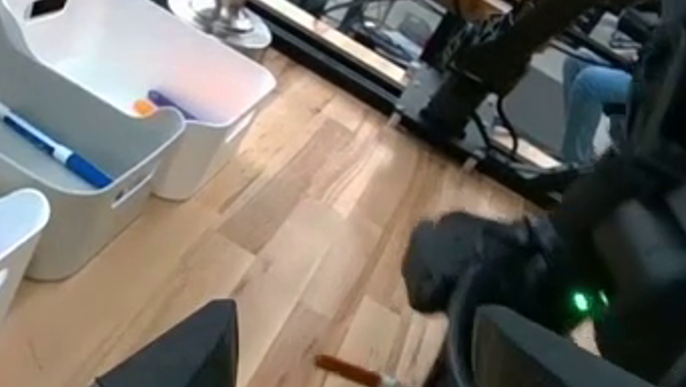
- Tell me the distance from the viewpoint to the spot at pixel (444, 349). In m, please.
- 0.427 m.
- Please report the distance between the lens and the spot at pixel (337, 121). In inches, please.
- 29.7 in.
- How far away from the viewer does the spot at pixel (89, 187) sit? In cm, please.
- 46.8 cm.
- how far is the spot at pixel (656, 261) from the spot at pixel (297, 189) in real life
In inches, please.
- 14.8 in.
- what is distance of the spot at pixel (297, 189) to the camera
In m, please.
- 0.604 m.
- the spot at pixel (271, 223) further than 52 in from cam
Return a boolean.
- False
